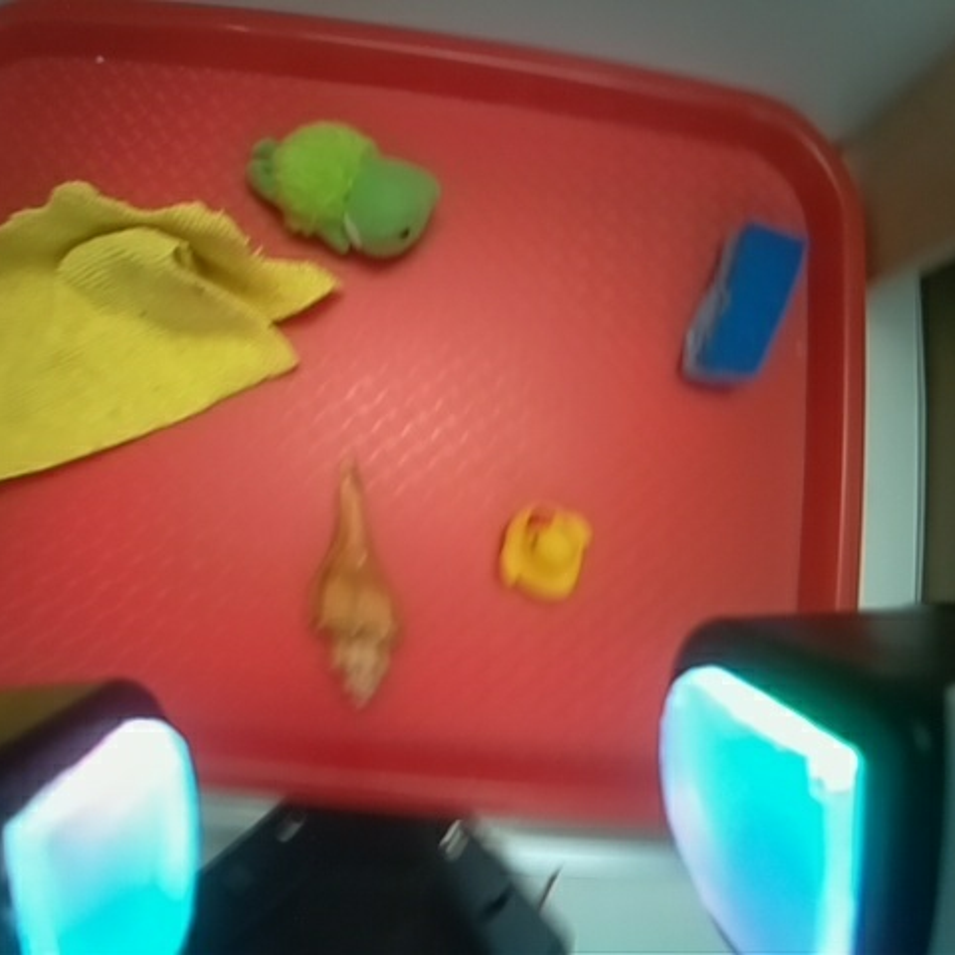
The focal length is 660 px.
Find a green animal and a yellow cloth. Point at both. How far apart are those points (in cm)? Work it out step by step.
Green animal: at (341, 193), depth ≈ 23.9 cm
Yellow cloth: at (98, 319), depth ≈ 24.2 cm
Gap across the image ≈ 10.3 cm
Depth gap = 24.2 − 23.9 = 0.3 cm
Straight-line distance = √(gap across the image² + depth gap²) = √(10.3² + 0.3²) = 10.3 cm
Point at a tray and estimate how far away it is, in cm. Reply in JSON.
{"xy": [492, 369], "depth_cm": 26.2}
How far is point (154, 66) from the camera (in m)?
0.264
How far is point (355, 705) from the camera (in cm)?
24.7
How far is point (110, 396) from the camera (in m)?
0.244
